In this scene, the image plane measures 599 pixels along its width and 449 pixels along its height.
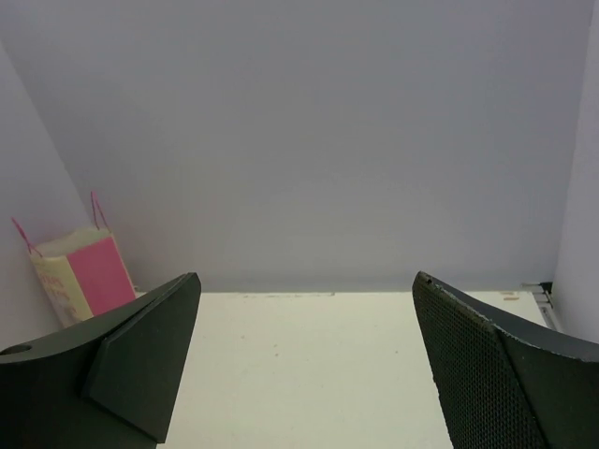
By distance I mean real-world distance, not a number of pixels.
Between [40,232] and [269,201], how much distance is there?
0.58 meters

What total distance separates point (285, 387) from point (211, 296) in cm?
39.5

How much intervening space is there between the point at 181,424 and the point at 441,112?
0.76 metres

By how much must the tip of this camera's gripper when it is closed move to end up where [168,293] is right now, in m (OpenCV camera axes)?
(-0.044, 0.002, -0.031)

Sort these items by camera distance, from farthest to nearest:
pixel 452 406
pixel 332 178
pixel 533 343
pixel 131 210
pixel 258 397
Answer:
pixel 131 210, pixel 332 178, pixel 258 397, pixel 452 406, pixel 533 343

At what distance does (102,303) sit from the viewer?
835mm

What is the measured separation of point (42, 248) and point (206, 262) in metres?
0.40

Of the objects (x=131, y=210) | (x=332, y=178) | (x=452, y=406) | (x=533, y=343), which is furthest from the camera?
(x=131, y=210)

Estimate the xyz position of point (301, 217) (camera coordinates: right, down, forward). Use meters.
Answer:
(-0.013, -0.031, 0.889)

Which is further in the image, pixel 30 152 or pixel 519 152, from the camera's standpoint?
pixel 30 152

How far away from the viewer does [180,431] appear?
654 millimetres

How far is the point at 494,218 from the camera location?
780mm

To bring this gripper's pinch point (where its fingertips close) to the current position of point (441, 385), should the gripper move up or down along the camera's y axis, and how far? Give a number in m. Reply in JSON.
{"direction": "down", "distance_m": 0.033}

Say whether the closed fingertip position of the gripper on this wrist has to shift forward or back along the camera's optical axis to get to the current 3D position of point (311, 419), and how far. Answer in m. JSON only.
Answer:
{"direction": "forward", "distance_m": 0.480}

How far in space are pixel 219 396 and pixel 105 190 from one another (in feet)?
2.10

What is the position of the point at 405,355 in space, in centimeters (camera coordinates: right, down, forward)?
(19.1, 24.4, 71.2)

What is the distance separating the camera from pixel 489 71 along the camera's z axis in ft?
2.14

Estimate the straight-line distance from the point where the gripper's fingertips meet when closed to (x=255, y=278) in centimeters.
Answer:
88.9

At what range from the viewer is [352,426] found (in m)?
0.60

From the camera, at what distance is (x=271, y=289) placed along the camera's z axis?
1.02 meters

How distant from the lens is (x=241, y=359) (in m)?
0.78

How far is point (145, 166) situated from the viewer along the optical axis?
92.3cm

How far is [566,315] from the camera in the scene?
0.75 m

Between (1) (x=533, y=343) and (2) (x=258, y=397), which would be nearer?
(1) (x=533, y=343)

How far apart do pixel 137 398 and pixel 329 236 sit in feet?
2.65

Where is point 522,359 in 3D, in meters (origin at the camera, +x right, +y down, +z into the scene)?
(0.043, 0.026, 0.073)

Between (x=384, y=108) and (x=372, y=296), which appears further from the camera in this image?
(x=372, y=296)
